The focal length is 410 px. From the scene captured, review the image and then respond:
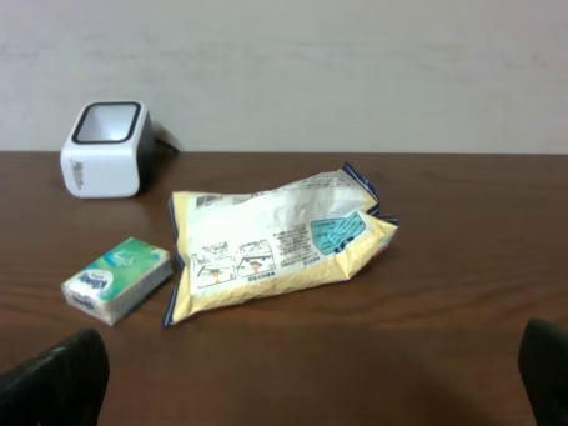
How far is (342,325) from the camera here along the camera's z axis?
312 millimetres

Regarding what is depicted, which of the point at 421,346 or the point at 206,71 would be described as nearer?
the point at 421,346

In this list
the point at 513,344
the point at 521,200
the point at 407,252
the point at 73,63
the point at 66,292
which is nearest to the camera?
the point at 513,344

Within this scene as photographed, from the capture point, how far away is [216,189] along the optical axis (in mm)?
513

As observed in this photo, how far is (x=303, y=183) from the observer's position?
1.159 feet

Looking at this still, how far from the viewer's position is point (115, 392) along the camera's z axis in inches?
10.68

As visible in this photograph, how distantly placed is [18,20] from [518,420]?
68.4cm

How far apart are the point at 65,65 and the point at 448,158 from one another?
547 millimetres

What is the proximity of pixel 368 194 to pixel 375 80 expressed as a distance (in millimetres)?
246

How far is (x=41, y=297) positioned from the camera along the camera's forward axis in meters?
0.353

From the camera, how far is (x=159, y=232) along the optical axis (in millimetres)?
434

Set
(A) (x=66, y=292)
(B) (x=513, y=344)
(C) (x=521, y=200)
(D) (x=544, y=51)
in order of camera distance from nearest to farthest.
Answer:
(B) (x=513, y=344) → (A) (x=66, y=292) → (C) (x=521, y=200) → (D) (x=544, y=51)

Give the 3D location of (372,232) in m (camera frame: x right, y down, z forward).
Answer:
(0.077, 0.017, 0.344)

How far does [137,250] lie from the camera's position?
1.175 feet

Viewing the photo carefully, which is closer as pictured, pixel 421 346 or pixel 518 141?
pixel 421 346

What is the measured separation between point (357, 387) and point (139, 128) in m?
0.392

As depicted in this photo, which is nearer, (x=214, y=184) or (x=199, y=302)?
(x=199, y=302)

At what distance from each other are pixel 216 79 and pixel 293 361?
16.08 inches

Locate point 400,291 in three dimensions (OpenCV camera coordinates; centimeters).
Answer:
(10.0, 6.7, 34.1)

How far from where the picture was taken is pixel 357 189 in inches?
14.33

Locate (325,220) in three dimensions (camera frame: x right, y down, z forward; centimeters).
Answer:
(3.6, 0.6, 34.8)

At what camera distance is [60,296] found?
0.354 meters

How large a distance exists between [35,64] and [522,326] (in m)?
0.653
